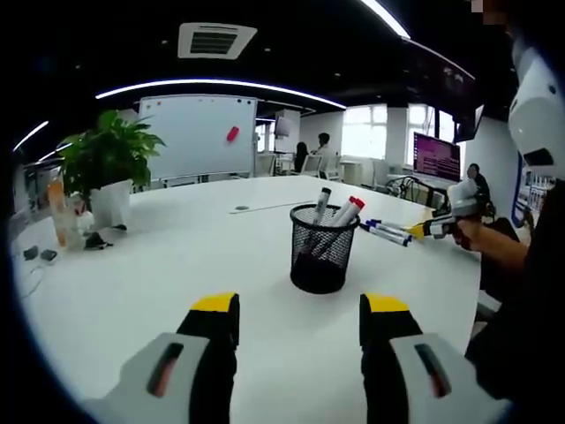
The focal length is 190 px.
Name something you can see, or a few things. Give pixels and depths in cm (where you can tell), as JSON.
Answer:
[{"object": "black mesh pen holder", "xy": [321, 249]}, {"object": "orange bottle", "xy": [58, 215]}, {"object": "lit monitor", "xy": [432, 155], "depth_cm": 76.6}, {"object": "laid markers", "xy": [383, 234], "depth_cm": 40.7}, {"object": "white table", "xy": [177, 265], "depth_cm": 27.1}, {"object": "potted plant", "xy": [104, 168]}]

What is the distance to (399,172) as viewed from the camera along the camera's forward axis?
3.54m

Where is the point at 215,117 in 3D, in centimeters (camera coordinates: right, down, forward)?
(-57.2, -71.1, 114.6)

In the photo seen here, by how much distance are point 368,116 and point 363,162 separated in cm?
132.5

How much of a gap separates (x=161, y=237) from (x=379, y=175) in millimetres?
3529

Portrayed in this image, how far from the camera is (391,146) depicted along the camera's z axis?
12.650ft

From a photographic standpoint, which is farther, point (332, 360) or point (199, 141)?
point (199, 141)

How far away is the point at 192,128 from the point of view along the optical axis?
108.0cm

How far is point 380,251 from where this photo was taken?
1.142 feet

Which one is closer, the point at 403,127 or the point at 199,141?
the point at 199,141

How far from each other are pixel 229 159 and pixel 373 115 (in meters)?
4.41

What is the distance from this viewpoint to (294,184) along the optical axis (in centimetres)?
100.6

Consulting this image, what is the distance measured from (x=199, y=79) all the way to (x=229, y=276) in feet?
13.71

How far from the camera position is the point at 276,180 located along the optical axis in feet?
3.55

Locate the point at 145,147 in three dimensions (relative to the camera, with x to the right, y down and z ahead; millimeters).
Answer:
(-413, -184, 370)

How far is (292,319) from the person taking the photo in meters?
0.20

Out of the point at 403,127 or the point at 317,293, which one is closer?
the point at 317,293

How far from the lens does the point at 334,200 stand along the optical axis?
70.2cm
